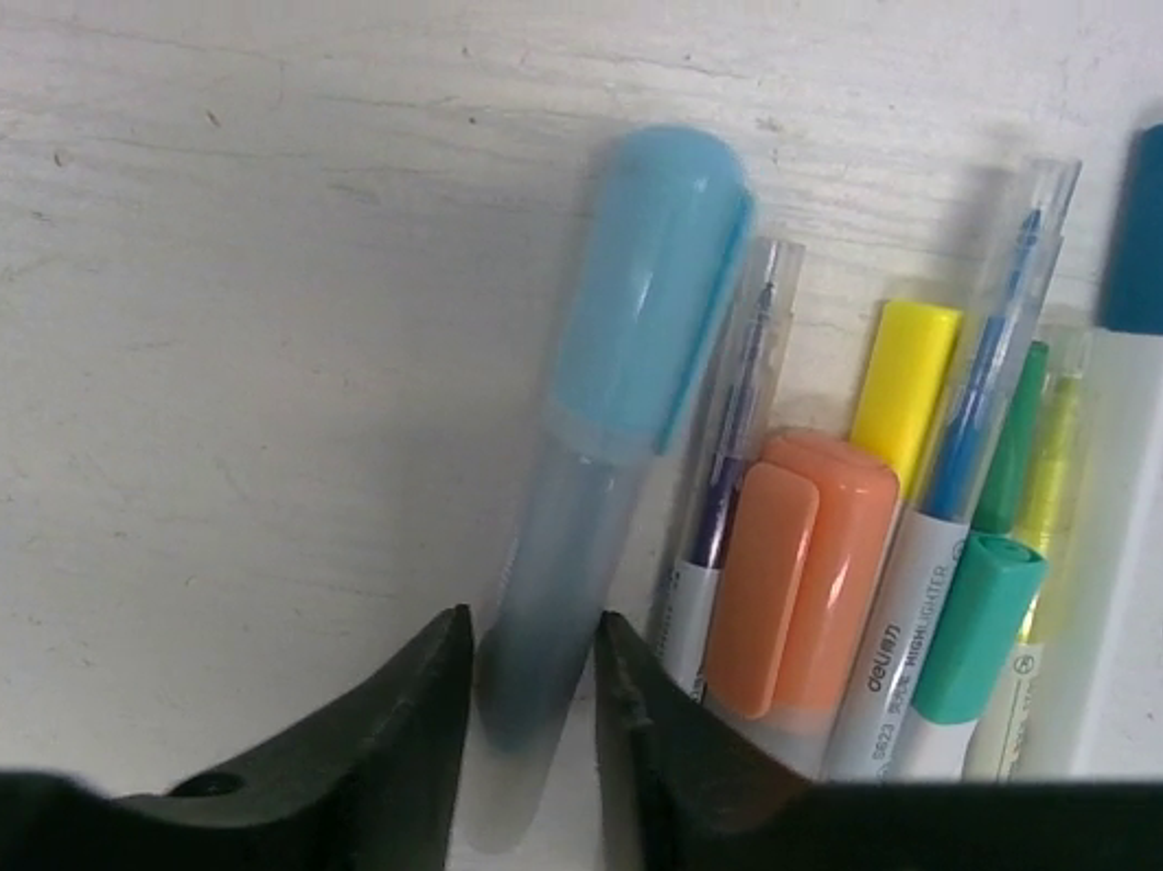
- Report the longest visible dimension of the yellow marker at (914, 338).
[a] 2.4 cm
[b] 5.3 cm
[c] 1.1 cm
[d] 0.5 cm
- a
- What's the grasp width for the yellow marker at (914, 338)?
- 1.2 cm.
- Estimate depth: the yellow marker at (914, 338).
[a] 29.1 cm
[b] 19.6 cm
[c] 8.9 cm
[d] 13.2 cm
- d
